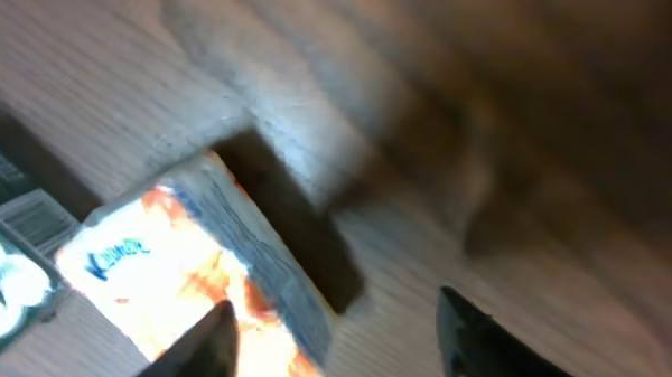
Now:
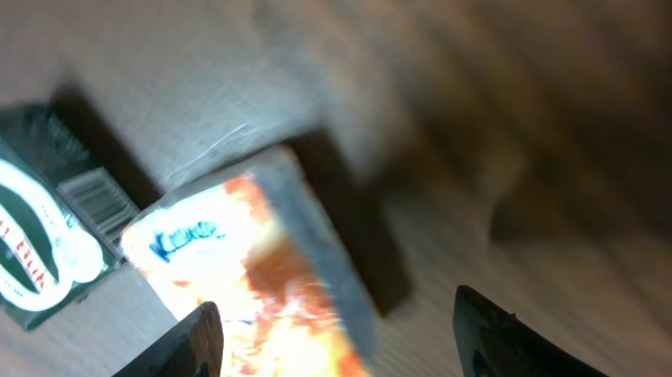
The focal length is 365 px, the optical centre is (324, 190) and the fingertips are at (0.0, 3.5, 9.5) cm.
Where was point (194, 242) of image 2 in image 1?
[123, 259]
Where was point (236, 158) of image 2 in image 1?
[169, 165]
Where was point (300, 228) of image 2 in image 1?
[227, 235]
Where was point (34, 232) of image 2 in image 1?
out of view
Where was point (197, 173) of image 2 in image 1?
[134, 184]
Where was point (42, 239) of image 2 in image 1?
out of view
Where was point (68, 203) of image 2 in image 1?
[0, 228]
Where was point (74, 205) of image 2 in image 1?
[6, 229]
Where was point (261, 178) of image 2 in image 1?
[176, 189]
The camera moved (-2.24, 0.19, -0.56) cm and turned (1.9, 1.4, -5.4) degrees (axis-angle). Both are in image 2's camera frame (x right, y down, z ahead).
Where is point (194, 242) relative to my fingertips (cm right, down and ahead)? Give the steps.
Same point in image 1: (123, 259)
Lens distortion: small
With the camera's turn undone = (123, 259) rotated by (-1.9, -1.4, 5.4) degrees = (104, 253)
Shift in x = 104 - 194 = -90 px
Pixels from centre = 104 - 324 = -220 px
Depth = (focal length × move right - pixels from centre × move ahead) / shift = (365 × (-2.24) - (-220) × (-0.56)) / (-90) = (-817.6 - 123.2) / (-90) = -940.8 / (-90) = 10.5 cm
Right of the camera = (x - centre x) × depth / focal length = (194 - 324) × 10.5 / 365 = -3.7 cm
Down from the camera = (y - centre y) × depth / focal length = (242 - 190) × 10.5 / 365 = 1.5 cm
Offset = (right, down, depth) - fingertips = (-3.7, 1.5, 10.5) - (0.0, 3.5, 9.5) = (-3.7, -2.0, 1.0) cm
Between the fingers? no
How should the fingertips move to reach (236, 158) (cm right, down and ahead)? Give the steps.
Same point in image 1: (169, 165)
Lens distortion: small
With the camera's turn undone = (169, 165) rotated by (-1.9, -1.4, 5.4) degrees = (161, 162)
Shift in x = 161 - 236 = -75 px
Pixels from centre = 161 - 324 = -163 px
Depth = (focal length × move right - pixels from centre × move ahead) / shift = (365 × (-2.24) - (-163) × (-0.56)) / (-75) = (-817.6 - 91.28) / (-75) = -908.88 / (-75) = 12.1 cm
Right of the camera = (x - centre x) × depth / focal length = (236 - 324) × 12.1 / 365 = -2.9 cm
Down from the camera = (y - centre y) × depth / focal length = (158 - 190) × 12.1 / 365 = -1.1 cm
Offset = (right, down, depth) - fingertips = (-2.9, -1.1, 12.1) - (0.0, 3.5, 9.5) = (-2.9, -4.6, 2.6) cm
Between the fingers? no
